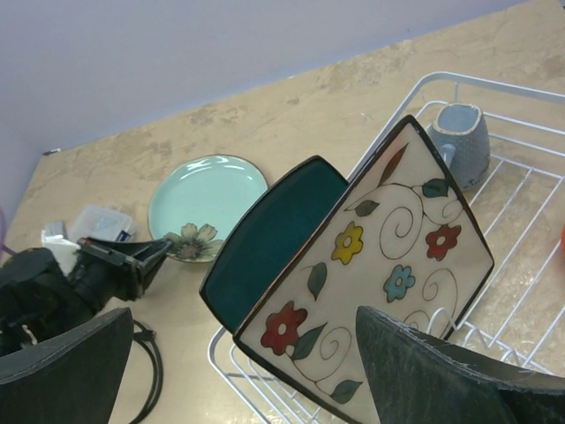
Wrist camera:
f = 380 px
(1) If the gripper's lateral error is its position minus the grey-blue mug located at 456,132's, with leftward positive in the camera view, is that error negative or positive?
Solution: Positive
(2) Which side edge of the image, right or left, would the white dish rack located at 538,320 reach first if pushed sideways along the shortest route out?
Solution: Right
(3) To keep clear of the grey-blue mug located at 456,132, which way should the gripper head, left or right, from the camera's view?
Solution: Left
